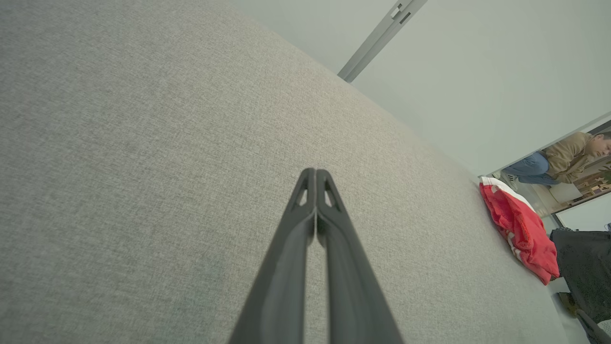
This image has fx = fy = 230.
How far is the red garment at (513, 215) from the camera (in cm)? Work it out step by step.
Actual size ≈ 23.6 cm
Edge pixels: (489, 177), (553, 278)
Apparent size = √((553 − 489)² + (278 − 177)²) = 120 px
Depth = focal length × actual size / apparent size = 230 × 23.6 / 120 = 45.2 cm
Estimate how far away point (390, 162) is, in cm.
33.5
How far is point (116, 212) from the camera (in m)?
0.14
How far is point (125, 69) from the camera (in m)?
0.19
